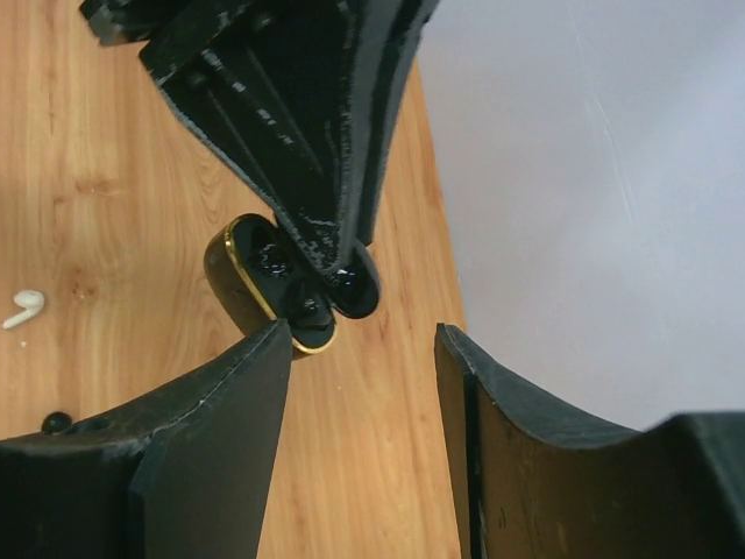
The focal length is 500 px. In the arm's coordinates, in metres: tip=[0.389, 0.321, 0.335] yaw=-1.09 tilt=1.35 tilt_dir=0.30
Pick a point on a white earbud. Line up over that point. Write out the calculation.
White earbud: at (30, 299)
Spot straight below the gripper: (317, 353)
Error right in the image ≈ -0.076 m
Error up in the image ≈ 0.082 m
Image right, in the arm's axes = (cos(yaw), sin(yaw)) = (cos(-1.09), sin(-1.09)) = (0.462, -0.887)
Image up, in the arm's axes = (-sin(yaw), cos(yaw)) = (0.887, 0.462)
Move = error right × image right + error up × image up = -0.076 × (0.462, -0.887) + 0.082 × (0.887, 0.462) = (0.038, 0.105) m
Goal = tip + move = (0.389, 0.321) + (0.038, 0.105) = (0.427, 0.426) m
Distance to move = √(0.038² + 0.105²) = 0.112 m
Lined up before moving (within 0.02 m)? 0.112 ≥ 0.02, so no
